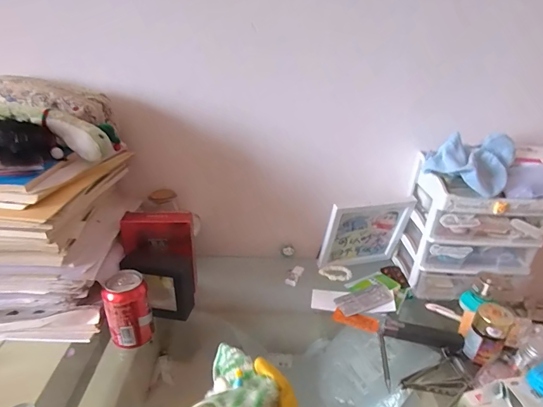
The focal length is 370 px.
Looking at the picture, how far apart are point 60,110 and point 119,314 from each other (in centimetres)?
32.6

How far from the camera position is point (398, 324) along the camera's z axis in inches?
24.13

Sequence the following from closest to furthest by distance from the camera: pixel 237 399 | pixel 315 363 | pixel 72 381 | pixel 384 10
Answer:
pixel 237 399 < pixel 72 381 < pixel 384 10 < pixel 315 363

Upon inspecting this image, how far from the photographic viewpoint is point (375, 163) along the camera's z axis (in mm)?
892

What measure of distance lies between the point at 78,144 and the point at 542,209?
754mm

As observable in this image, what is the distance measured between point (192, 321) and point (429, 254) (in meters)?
0.546

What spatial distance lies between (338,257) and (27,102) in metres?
0.617

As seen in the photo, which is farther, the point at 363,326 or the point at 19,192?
the point at 363,326

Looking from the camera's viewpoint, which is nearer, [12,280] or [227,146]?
[12,280]

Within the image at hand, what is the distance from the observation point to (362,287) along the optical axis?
0.714 meters

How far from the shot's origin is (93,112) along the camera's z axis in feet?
2.054

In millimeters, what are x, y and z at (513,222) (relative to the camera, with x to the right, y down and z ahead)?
(424, 35, 649)

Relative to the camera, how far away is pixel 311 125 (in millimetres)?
784

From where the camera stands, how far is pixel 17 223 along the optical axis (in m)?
0.473

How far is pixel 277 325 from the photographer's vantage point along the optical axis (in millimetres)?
882

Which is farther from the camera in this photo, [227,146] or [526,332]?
[227,146]

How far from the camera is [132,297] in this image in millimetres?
542

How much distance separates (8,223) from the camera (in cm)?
47.4

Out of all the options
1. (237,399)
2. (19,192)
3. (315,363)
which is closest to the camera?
(237,399)

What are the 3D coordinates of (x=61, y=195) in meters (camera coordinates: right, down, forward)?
(-0.296, -0.010, 0.532)

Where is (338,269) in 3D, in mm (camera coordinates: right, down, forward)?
(140, 142, 770)

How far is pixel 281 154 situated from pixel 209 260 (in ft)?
0.937

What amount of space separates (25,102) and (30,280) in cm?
27.8
